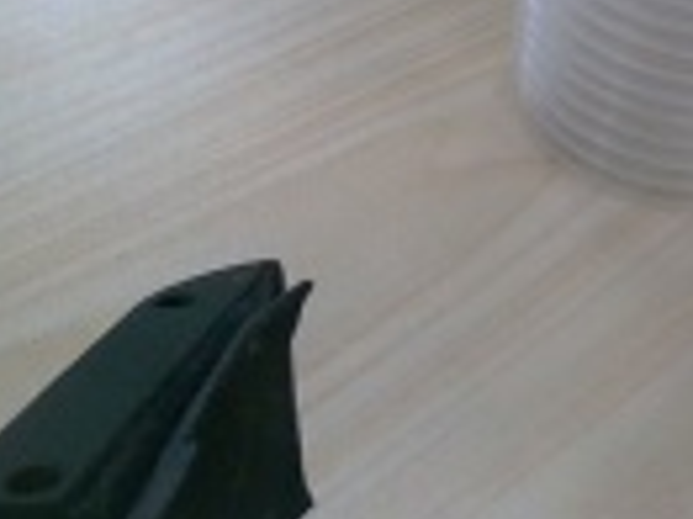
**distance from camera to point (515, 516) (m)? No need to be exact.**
Approximately 0.17m.

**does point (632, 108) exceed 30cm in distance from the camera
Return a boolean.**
False

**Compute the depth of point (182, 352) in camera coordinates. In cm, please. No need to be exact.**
It's about 8cm away.

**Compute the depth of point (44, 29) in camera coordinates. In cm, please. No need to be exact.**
25cm or so.

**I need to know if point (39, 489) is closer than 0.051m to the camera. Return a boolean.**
False

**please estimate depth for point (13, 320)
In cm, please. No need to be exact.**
That's 20cm.

